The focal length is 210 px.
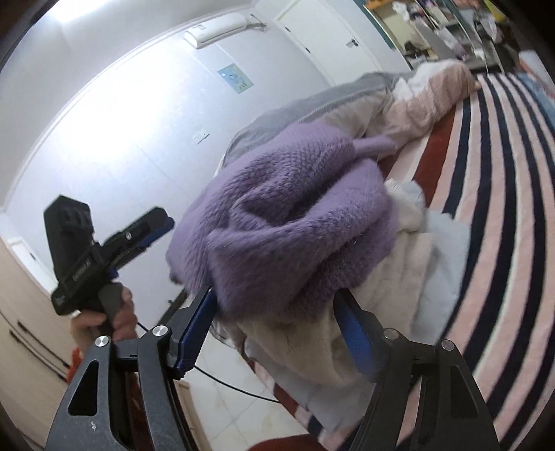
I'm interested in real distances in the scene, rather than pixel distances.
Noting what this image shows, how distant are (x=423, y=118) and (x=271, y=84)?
98.95 inches

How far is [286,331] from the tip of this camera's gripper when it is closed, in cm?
3.5

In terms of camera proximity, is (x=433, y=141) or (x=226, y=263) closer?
(x=226, y=263)

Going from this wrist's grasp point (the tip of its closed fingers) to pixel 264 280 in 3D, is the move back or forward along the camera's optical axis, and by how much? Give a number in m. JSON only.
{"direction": "back", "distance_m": 0.030}

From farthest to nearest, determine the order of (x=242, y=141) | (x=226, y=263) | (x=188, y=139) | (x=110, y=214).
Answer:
(x=188, y=139) > (x=110, y=214) > (x=242, y=141) > (x=226, y=263)

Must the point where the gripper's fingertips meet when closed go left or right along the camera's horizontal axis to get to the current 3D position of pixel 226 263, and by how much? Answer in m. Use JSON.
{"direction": "left", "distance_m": 0.022}

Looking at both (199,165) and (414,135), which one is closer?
(414,135)

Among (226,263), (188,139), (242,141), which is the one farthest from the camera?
(188,139)

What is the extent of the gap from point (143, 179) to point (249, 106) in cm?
146.5

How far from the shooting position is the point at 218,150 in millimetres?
2108

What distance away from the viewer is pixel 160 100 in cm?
171.0

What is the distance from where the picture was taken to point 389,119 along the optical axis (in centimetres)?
46.1

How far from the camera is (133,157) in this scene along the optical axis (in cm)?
169.8

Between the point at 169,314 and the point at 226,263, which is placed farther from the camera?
the point at 169,314

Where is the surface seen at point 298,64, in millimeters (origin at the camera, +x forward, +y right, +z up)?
(2440, 403, 2565)

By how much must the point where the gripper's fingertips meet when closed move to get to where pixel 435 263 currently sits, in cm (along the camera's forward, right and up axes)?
(9.4, 21.8, -0.2)

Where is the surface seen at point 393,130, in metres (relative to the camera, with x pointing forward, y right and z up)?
(0.459, 0.329, 0.282)

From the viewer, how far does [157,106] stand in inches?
67.57

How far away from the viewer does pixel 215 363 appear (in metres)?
1.283

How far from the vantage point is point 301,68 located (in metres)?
2.469

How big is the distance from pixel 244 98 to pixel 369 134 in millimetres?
2242

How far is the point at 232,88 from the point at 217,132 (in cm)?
63.4

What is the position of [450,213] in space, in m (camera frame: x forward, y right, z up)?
(0.285, 0.325, 0.038)

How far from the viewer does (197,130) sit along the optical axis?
6.480 feet

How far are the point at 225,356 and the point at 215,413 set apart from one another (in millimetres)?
430

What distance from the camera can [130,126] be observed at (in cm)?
161.9

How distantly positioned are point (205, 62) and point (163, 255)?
2310mm
